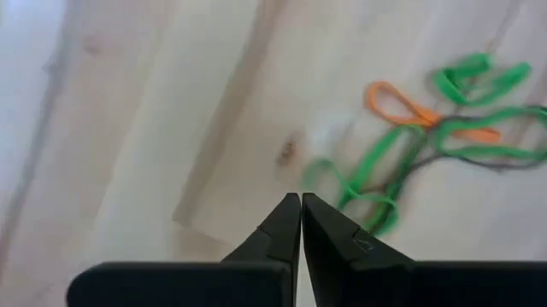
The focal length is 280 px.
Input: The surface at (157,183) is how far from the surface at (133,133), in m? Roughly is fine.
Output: 0.03
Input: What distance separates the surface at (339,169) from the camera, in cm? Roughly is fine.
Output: 17
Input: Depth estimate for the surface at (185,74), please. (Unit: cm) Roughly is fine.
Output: 16
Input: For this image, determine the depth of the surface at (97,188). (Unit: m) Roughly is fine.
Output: 0.17
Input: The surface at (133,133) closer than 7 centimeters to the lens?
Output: No.
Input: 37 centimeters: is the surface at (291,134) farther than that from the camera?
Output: No.
